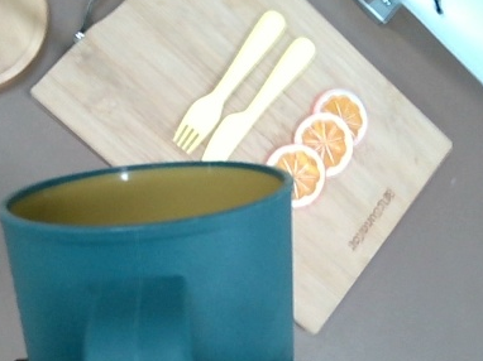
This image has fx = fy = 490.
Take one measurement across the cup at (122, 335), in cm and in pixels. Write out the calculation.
Real span ≈ 6.9 cm
Endpoints: (25, 337), (293, 334)
Span in pixels = √((293 − 25)² + (337 − 334)²) = 268 px
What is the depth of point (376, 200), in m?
0.46
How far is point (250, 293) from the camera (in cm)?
11.3
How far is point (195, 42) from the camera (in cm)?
43.3
